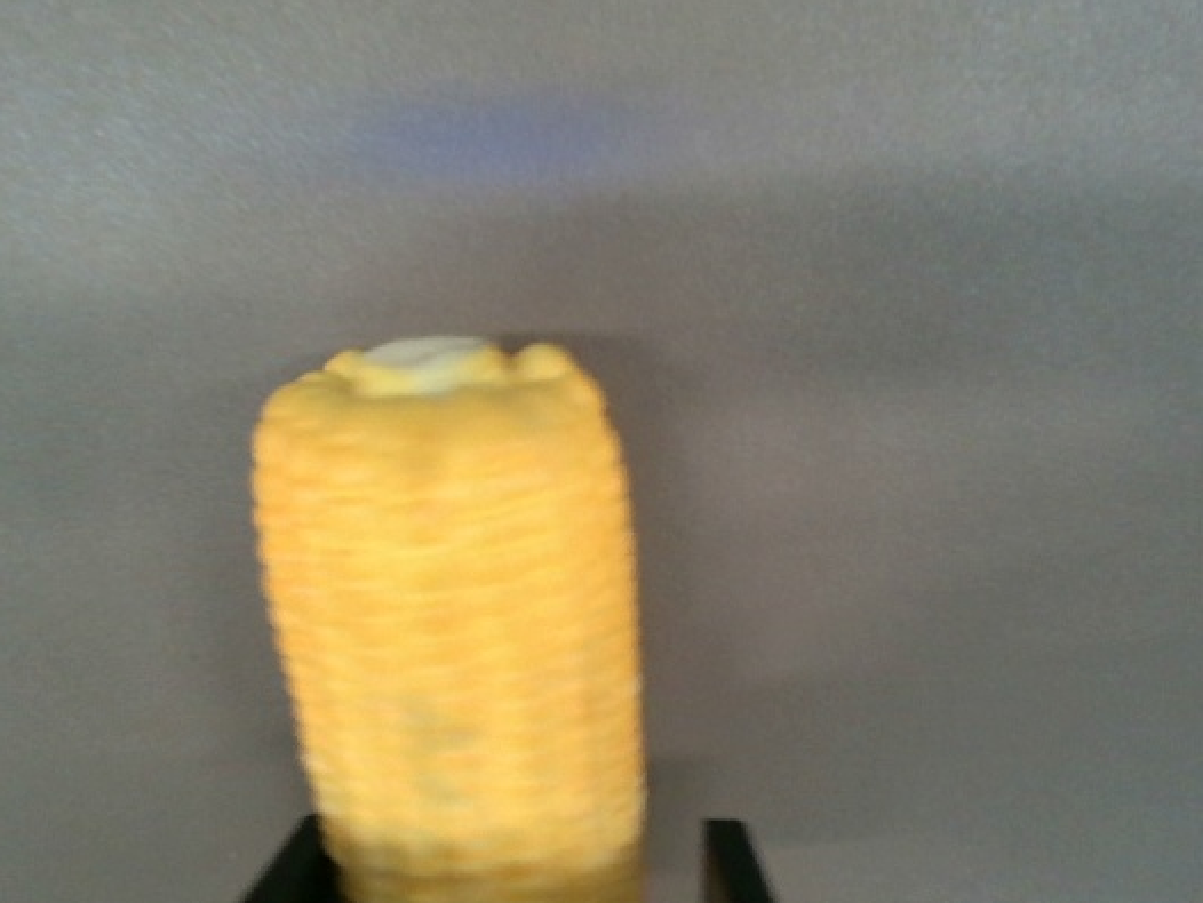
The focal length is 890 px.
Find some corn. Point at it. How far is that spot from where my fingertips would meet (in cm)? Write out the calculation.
Where the fingertips would meet: pixel (530, 860), depth ≈ 16.4 cm
Corn: pixel (442, 499), depth ≈ 10.4 cm
Ahead = object depth - fingertip depth = 10.4 - 16.4 = -6.0 cm
Right of the fingertips ≈ -0.6 cm
Down from the fingertips ≈ -6.4 cm
Straight-line distance = √(ahead² + right² + down²) = √((-6.0)² + (-0.6)² + (-6.4)²) = 8.8 cm
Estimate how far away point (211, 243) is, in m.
0.136
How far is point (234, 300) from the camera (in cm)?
13.8
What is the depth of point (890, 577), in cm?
15.8
